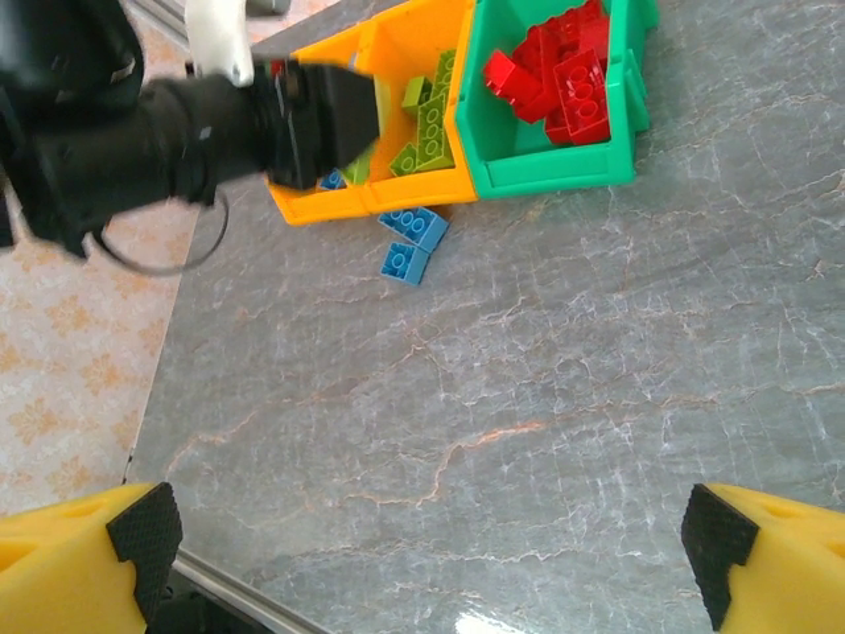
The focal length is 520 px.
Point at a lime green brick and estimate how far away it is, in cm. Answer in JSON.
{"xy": [417, 93], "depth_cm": 48.3}
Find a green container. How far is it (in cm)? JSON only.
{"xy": [538, 164], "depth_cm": 37.1}
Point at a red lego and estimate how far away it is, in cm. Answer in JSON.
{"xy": [578, 75], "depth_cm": 37.2}
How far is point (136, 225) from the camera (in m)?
0.765
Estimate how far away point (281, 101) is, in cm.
25.7
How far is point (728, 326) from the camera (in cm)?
31.1
